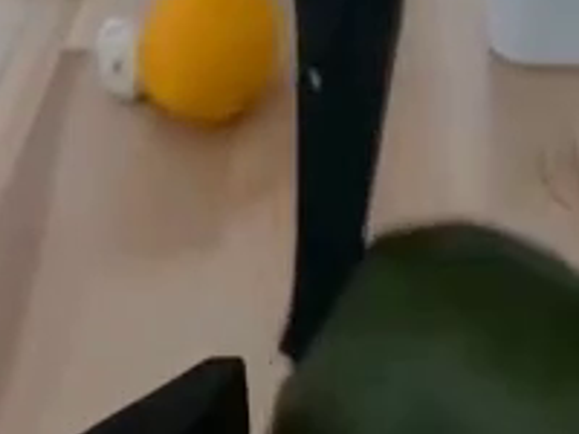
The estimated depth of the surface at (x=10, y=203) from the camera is 39.0 cm.
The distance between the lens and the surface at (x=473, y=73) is 40.8 cm.
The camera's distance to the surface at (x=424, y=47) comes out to 42.8 cm.
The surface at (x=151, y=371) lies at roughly 31.1 cm from the camera.
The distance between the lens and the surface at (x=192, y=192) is 37.6 cm.
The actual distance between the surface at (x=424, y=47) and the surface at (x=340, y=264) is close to 32.9 cm.
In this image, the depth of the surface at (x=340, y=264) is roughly 11.4 cm.
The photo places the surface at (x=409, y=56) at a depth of 42.5 cm.
